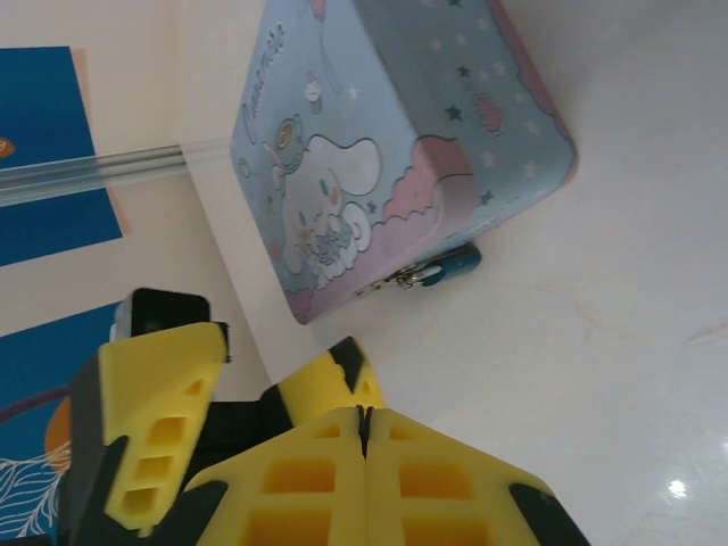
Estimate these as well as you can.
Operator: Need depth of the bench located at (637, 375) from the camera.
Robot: 17.9 cm
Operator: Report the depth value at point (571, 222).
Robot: 18.5 cm
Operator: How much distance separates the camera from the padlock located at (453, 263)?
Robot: 22.7 cm
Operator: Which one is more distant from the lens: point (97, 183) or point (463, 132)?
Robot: point (97, 183)
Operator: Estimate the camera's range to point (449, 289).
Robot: 26.5 cm
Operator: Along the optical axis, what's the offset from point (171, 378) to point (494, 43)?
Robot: 4.3 cm
